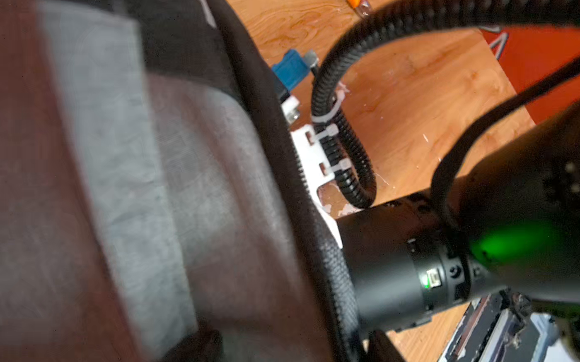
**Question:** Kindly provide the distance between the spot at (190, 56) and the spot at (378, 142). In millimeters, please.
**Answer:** 295mm.

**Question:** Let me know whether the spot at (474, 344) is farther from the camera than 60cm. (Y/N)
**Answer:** N.

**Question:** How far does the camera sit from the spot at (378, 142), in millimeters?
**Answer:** 341mm.

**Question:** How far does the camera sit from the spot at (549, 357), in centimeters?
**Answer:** 37.2cm.

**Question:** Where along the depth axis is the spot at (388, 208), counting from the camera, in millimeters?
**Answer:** 135mm.

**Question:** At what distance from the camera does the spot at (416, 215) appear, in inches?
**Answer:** 5.0in.

